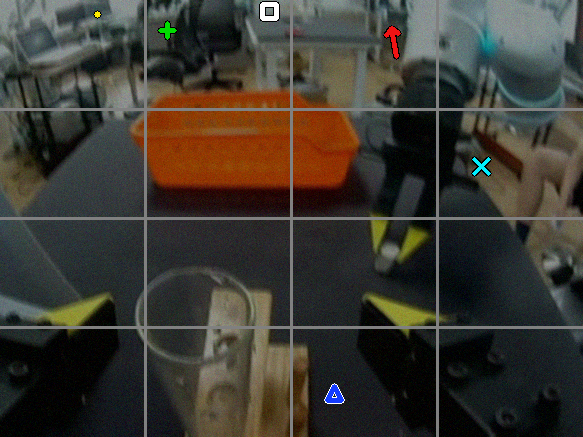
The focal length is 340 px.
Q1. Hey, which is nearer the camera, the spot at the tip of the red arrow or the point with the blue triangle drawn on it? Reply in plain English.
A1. The closer one is the point with the blue triangle drawn on it.

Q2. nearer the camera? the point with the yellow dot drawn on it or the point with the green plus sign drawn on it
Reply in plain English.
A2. Looks like the point with the green plus sign drawn on it.

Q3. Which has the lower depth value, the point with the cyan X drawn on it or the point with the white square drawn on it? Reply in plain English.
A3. Pretty sure it's the point with the cyan X drawn on it.

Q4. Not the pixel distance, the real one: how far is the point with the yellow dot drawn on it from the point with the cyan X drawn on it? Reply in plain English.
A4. Roughly 18.3 ft.

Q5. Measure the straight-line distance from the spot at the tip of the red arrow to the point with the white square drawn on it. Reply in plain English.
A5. It's about 6.0 ft.

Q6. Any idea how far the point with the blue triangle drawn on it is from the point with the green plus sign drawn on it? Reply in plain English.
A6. I'd say 12.5 ft.

